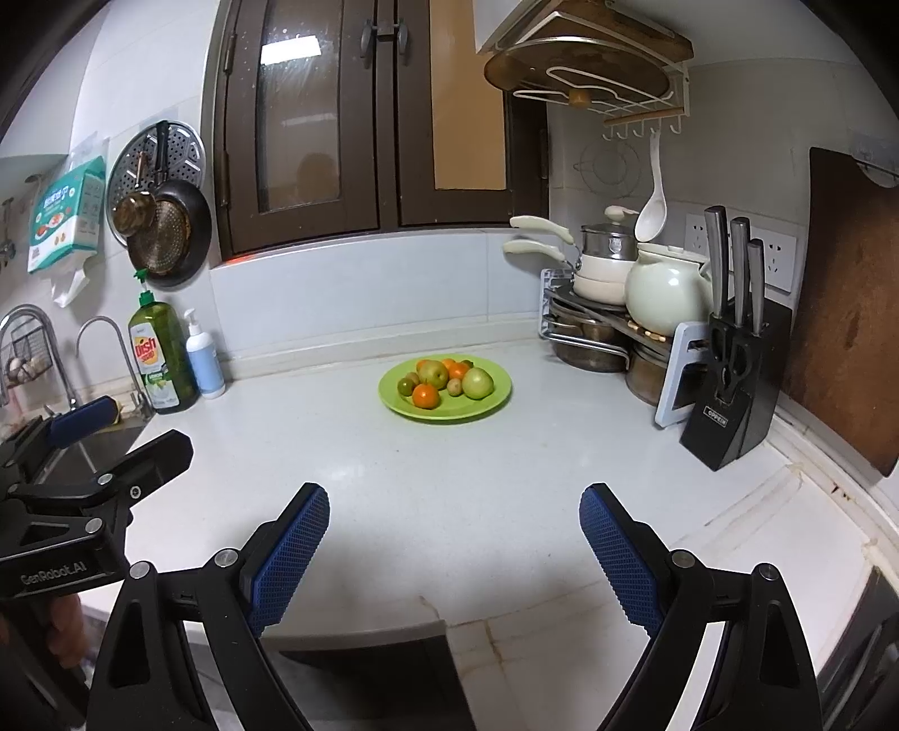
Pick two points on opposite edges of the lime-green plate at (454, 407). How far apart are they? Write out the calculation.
Real span ≈ 22.2 cm
Edge pixels: (378, 387), (511, 387)
Span in pixels = 511 − 378 = 133 px
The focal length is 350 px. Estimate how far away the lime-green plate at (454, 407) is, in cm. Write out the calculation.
Distance from the camera = focal length × real span ÷ span in pixels = 350 × 22.2 ÷ 133 = 58.4 cm
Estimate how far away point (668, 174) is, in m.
0.505
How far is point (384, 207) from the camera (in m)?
0.661
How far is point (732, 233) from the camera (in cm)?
25.3
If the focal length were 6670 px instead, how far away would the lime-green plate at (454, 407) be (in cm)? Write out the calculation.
Distance from the camera = focal length × real span ÷ span in pixels = 6670 × 22.2 ÷ 133 = 1113.3 cm
